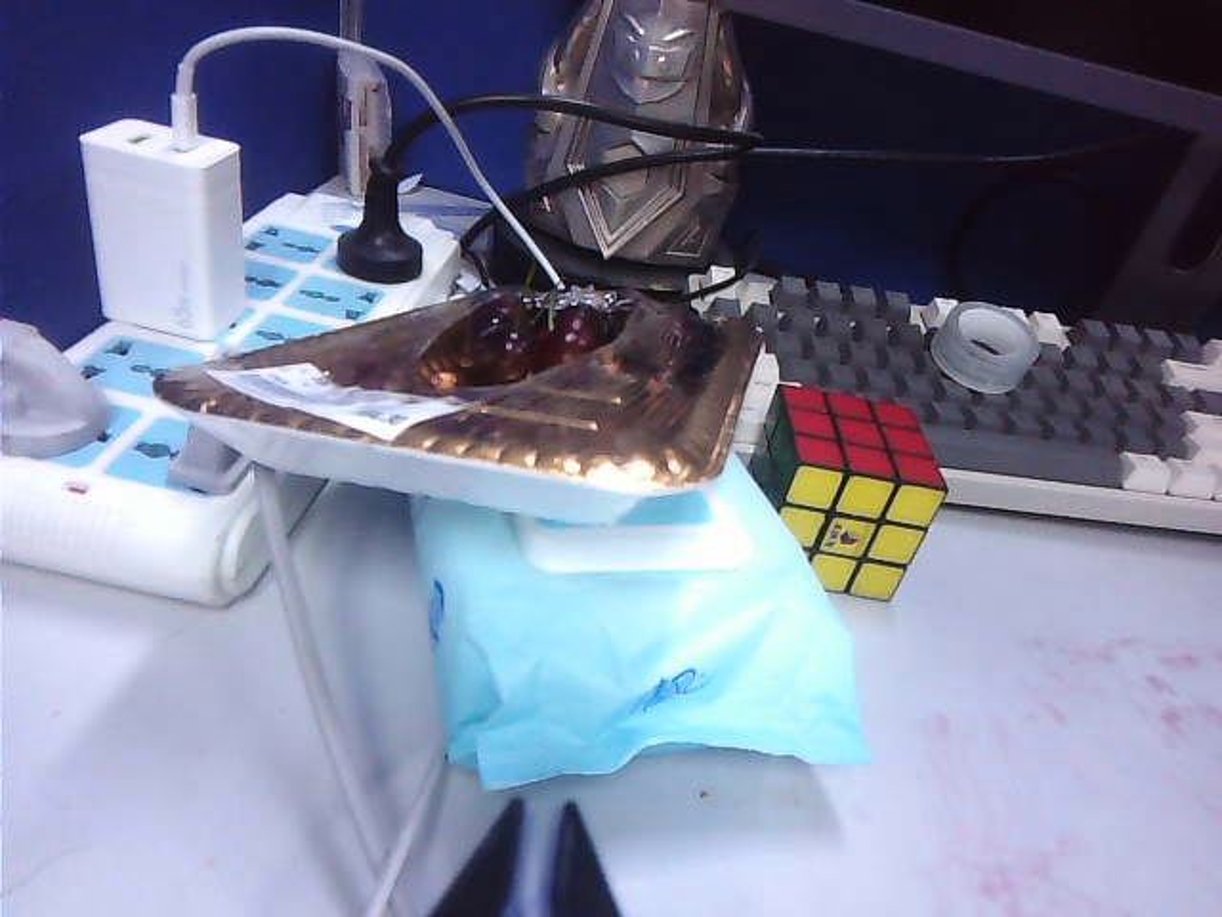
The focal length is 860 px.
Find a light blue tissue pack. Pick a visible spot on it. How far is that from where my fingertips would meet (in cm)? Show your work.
Where the fingertips would meet: pixel (542, 808), depth ≈ 9.5 cm
Light blue tissue pack: pixel (569, 673), depth ≈ 22.0 cm
Forward = object depth - fingertip depth = 22.0 - 9.5 = 12.5 cm
Right of the fingertips ≈ -0.5 cm
Down from the fingertips ≈ 1.6 cm
Distance = √(forward² + right² + down²) = √(12.5² + (-0.5)² + 1.6²) = 12.6 cm
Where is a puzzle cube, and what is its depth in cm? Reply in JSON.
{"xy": [846, 467], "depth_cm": 31.0}
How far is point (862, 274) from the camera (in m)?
0.585
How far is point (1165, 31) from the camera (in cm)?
37.8
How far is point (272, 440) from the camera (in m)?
0.196
